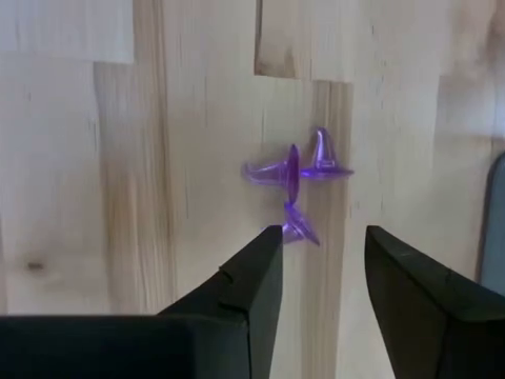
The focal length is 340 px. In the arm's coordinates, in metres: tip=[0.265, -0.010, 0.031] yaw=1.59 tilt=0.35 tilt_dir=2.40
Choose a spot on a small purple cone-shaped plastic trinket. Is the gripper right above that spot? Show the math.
Small purple cone-shaped plastic trinket: pixel (325, 170)
Going straight down, the gripper lands at: (299, 219)
Gap right in the image: about 0.011 m
Gap up in the image: about 0.021 m
Image right, in the arm's axes = (cos(yaw), sin(yaw)) = (cos(1.59), sin(1.59)) = (-0.019, 1.000)
Image up, in the arm's axes = (-sin(yaw), cos(yaw)) = (-1.000, -0.019)
Move = gap right * image right + gap up * image up = 0.011 * (-0.019, 1.000) + 0.021 * (-1.000, -0.019) = (-0.021, 0.011) m
Target = tip + move = (0.265, -0.010) + (-0.021, 0.011) = (0.244, 0.001) m
Distance to move = sqrt((-0.021)^2 + 0.011^2) = 0.024 m
Lined up (within 0.02 m)? 0.024 >= 0.02, so no
